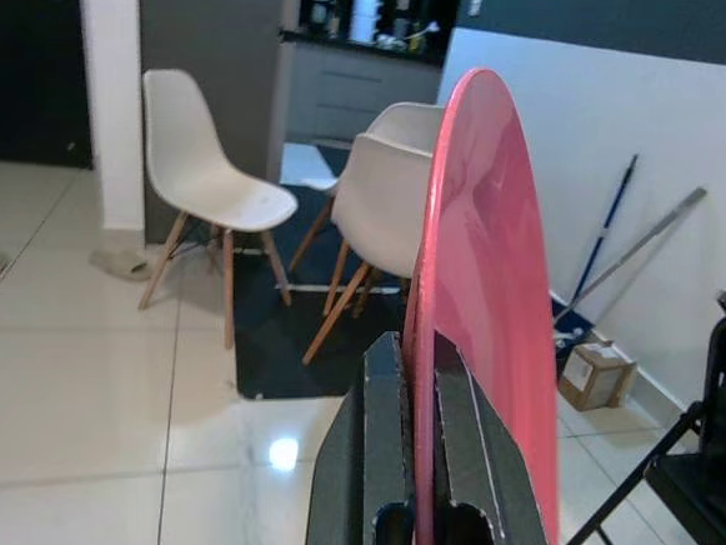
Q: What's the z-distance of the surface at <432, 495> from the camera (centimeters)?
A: 7.0 cm
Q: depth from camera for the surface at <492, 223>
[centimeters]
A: 18.2 cm
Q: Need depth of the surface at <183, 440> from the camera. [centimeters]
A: 103.4 cm
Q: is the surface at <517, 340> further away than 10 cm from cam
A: Yes
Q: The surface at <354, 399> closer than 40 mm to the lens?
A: No
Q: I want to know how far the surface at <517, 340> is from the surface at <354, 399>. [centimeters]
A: 13.9 cm
